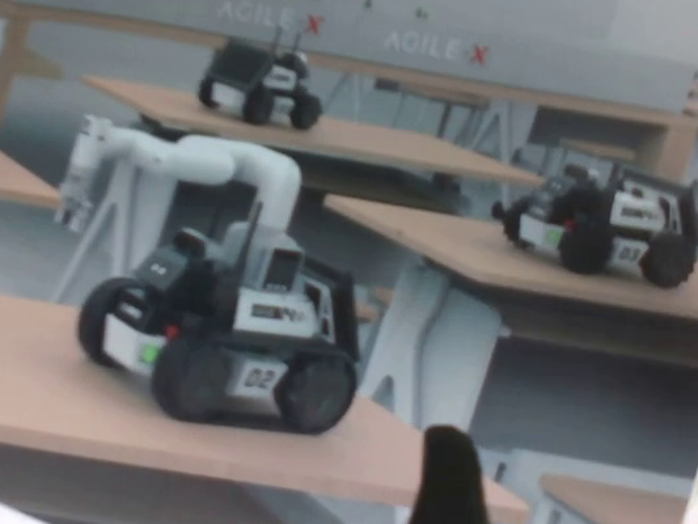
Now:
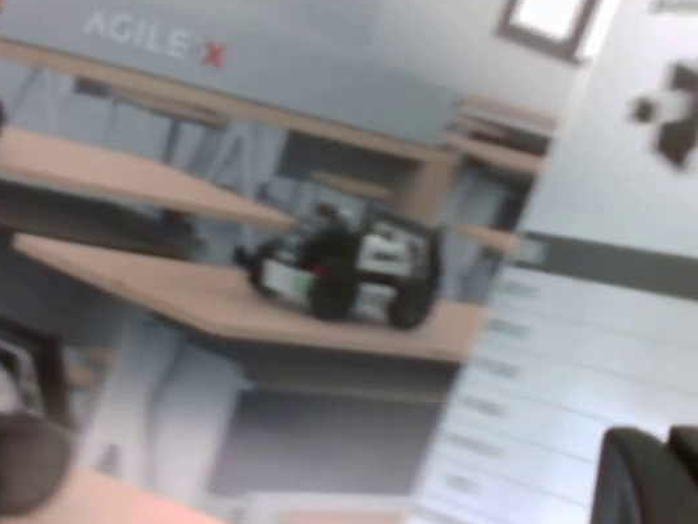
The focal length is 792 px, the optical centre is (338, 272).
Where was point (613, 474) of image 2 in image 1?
on the gripper
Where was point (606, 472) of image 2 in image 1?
on the gripper
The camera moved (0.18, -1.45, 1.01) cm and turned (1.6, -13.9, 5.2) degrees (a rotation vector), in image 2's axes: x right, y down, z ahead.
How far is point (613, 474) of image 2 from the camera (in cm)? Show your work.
Match in image 1: it moves with the camera, so can't triangulate
Estimated depth ~ 10.9 cm
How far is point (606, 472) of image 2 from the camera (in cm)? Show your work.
Match in image 1: it moves with the camera, so can't triangulate
Estimated depth ~ 11.2 cm
